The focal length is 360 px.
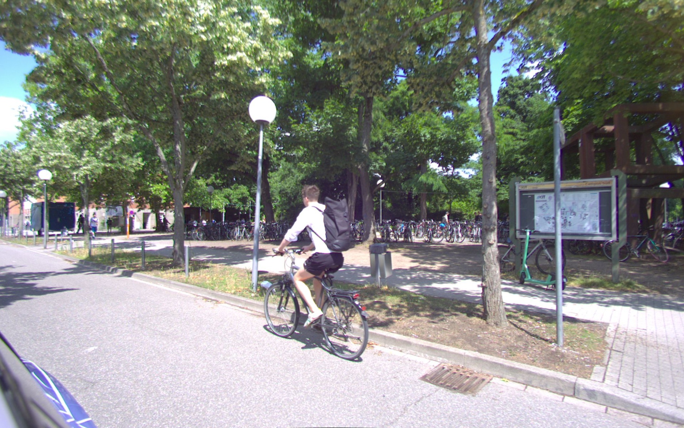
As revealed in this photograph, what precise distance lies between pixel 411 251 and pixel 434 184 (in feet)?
53.1

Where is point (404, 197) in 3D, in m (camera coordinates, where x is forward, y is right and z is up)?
(41.47, 7.92, 1.73)

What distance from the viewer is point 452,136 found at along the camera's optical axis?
1212 centimetres

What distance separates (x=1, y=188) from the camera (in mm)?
26910

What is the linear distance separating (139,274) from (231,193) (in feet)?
111

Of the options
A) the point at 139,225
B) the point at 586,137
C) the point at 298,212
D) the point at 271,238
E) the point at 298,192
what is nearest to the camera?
the point at 586,137

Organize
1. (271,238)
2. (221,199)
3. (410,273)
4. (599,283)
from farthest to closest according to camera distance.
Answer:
(221,199) → (271,238) → (410,273) → (599,283)

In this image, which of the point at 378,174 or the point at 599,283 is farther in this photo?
the point at 378,174

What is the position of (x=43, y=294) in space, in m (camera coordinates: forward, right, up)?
(7.51, -6.18, -1.68)

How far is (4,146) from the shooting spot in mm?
28836

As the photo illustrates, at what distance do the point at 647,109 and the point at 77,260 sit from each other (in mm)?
20462

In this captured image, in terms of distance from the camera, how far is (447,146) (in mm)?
13482

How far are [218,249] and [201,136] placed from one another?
694 cm

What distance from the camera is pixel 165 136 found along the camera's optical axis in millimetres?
11933

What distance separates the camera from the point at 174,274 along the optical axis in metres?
9.59

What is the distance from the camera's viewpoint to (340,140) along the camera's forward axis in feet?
43.0

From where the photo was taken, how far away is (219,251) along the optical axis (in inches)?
643

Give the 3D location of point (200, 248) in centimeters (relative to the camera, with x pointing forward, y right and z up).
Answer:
(1839, -703, -177)

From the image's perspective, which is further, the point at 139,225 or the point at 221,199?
the point at 139,225

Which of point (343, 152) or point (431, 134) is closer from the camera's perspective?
point (431, 134)

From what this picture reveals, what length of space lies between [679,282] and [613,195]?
220 cm

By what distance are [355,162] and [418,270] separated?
17.5 ft

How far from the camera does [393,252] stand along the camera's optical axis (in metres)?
14.3
